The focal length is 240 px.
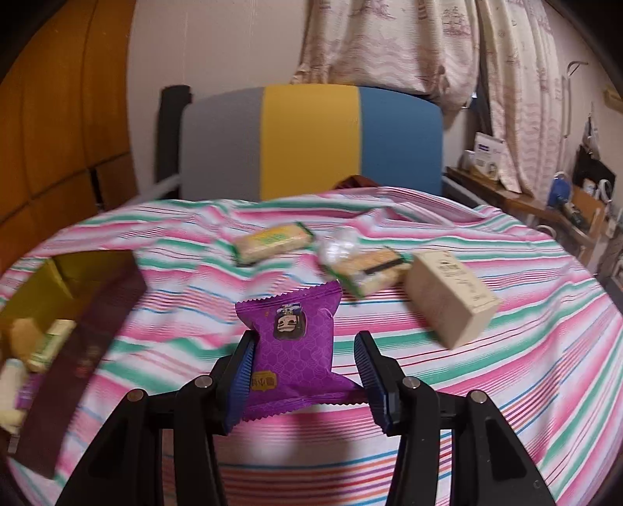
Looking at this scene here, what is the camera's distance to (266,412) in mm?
83

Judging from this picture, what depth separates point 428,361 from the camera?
0.585 feet

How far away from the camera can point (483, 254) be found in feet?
1.081

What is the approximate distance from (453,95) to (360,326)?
3.690 feet

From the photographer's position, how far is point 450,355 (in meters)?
0.180

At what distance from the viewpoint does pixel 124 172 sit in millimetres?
987

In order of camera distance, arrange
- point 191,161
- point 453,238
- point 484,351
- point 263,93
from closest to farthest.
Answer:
1. point 484,351
2. point 453,238
3. point 263,93
4. point 191,161

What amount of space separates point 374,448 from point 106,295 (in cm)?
26.0

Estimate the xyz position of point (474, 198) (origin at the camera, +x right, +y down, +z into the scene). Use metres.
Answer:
(0.597, -0.262, 0.668)

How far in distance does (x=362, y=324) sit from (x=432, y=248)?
20.1 centimetres

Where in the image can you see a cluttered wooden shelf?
(506,195)

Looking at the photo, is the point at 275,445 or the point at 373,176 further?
the point at 373,176

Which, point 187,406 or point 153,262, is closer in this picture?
point 187,406

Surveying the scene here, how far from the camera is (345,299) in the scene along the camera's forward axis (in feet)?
0.793

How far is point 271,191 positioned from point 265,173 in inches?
3.03

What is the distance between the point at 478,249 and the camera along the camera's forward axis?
1.123 ft

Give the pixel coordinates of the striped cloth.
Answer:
[506,389]

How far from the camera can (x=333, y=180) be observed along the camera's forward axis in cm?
86.0

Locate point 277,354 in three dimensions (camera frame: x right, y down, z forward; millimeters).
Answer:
(-12, 33, 94)

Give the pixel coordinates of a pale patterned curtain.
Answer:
(389,43)
